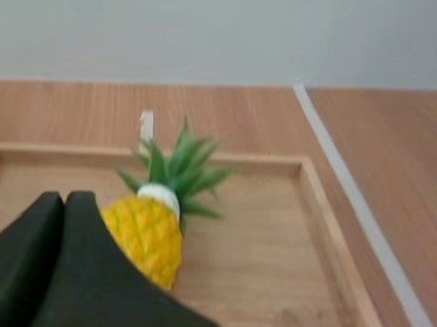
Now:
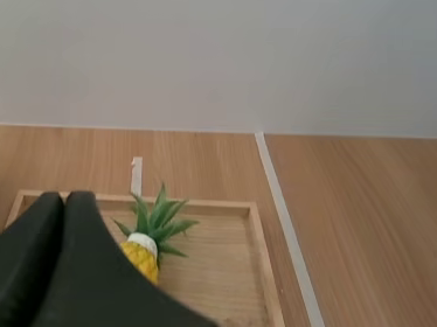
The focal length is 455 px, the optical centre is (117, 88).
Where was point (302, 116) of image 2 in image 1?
[353, 62]
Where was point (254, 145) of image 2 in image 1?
[293, 99]
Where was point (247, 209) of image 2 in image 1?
[297, 165]
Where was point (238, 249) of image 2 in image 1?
[290, 215]
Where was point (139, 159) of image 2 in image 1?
[150, 113]
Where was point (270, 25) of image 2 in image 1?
out of view
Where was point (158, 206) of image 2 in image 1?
[180, 147]
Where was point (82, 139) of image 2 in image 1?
[77, 93]
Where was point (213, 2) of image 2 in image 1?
out of view
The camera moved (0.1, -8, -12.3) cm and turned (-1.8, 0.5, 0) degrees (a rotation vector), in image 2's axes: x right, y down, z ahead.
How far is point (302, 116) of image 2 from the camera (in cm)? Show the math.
Same point in image 1: (353, 62)
Lens distortion: small
Corrected for the turn = (353, 62) rotated by (1.8, -0.5, 0) degrees = (349, 48)
Parallax in y = 48 - 116 = -68 px
Pixels from centre = 48 - 88 = -40 px
Depth = (focal length · move down - pixels from centre · move ahead) / parallax = (455 · (-8) - (-40) · (-12.3)) / (-68) = (-3640 - 492) / (-68) = -4132 / (-68) = 60.8 cm
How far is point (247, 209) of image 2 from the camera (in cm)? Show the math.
Same point in image 1: (297, 165)
Lens distortion: small
Corrected for the turn = (297, 165) rotated by (1.8, -0.5, 0) degrees = (292, 150)
Parallax in y = 150 - 209 = -59 px
Pixels from centre = 150 - 88 = 62 px
Depth = (focal length · move down - pixels from centre · move ahead) / parallax = (455 · (-8) - 62 · (-12.3)) / (-59) = (-3640 - (-762.6)) / (-59) = -2877.4 / (-59) = 48.8 cm
